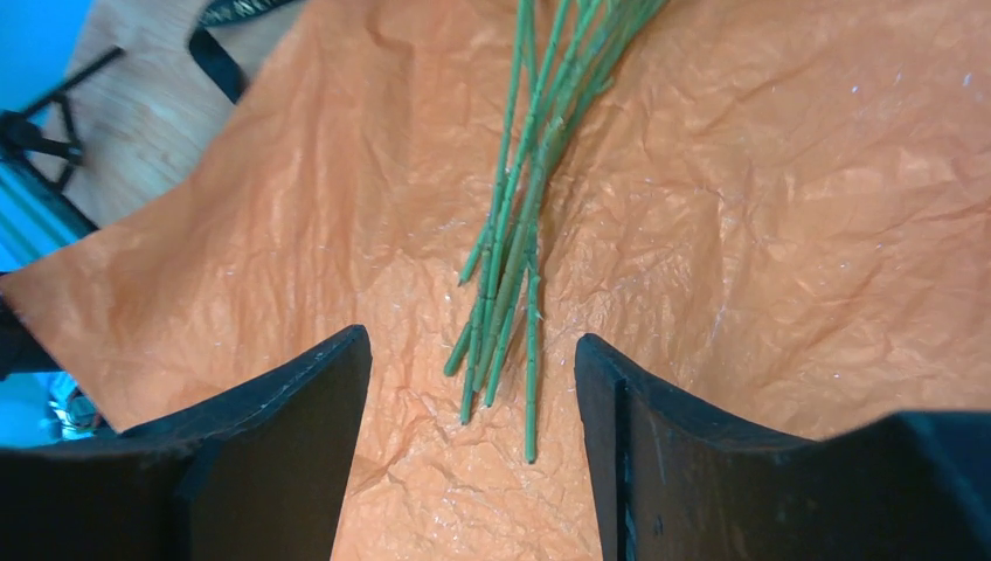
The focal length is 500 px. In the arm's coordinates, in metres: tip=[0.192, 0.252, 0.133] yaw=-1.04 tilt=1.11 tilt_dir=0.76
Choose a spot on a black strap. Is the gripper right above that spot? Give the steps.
Black strap: pixel (217, 69)
Where the gripper would land: (575, 350)
Offset right in the picture: about -0.280 m
Offset up in the picture: about 0.226 m
Picture right, in the arm's axes = (cos(yaw), sin(yaw)) = (cos(-1.04), sin(-1.04)) = (0.506, -0.862)
Picture up, in the arm's axes = (-sin(yaw), cos(yaw)) = (0.862, 0.506)
Move = offset right * picture right + offset up * picture up = -0.280 * (0.506, -0.862) + 0.226 * (0.862, 0.506) = (0.053, 0.356) m
New position = tip + move = (0.192, 0.252) + (0.053, 0.356) = (0.245, 0.608) m
Distance to move = sqrt(0.053^2 + 0.356^2) = 0.360 m
Lined up (within 0.02 m)? 0.360 >= 0.02, so no
